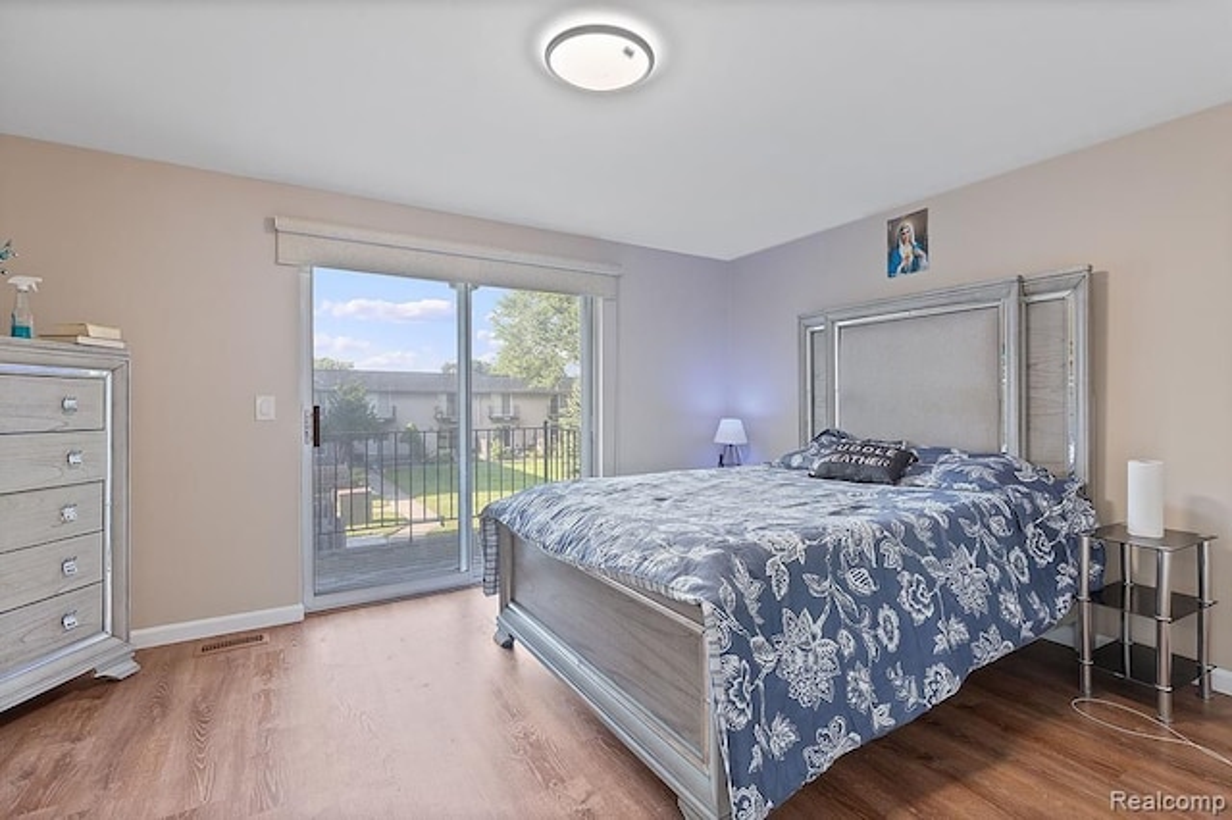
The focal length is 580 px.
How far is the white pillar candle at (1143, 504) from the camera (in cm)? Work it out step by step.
Endpoints: (1145, 460), (1145, 537)
Real size ~ 30.6 cm
Size in the image = 537 - 460 = 77 px
Depth = focal length * real size / size in the image = 580 * 30.6 / 77 = 230.5 cm
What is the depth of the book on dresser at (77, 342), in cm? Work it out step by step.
Endpoints: (39, 336), (126, 346)
Real size ~ 36.6 cm
Size in the image = sqrt((126 - 39)**2 + (346 - 336)**2) = 88 px
Depth = focal length * real size / size in the image = 580 * 36.6 / 88 = 241.2 cm
